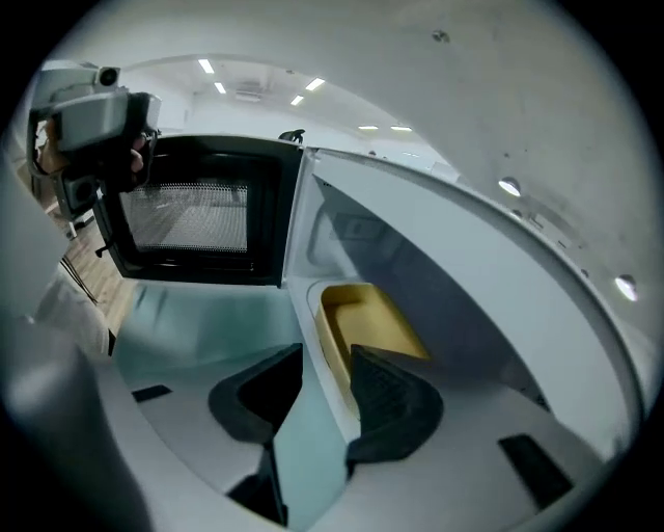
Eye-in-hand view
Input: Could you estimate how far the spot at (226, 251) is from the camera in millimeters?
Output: Around 239 millimeters.
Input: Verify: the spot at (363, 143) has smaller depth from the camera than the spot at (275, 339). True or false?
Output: False.
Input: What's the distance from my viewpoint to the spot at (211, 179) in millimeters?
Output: Around 160 millimeters.
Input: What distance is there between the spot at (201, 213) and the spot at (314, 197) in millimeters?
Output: Around 173 millimeters.
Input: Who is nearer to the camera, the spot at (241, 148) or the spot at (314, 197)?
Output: The spot at (241, 148).
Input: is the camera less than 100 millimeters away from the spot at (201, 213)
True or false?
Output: False.
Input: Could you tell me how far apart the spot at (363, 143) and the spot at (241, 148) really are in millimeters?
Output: Around 7234 millimeters.
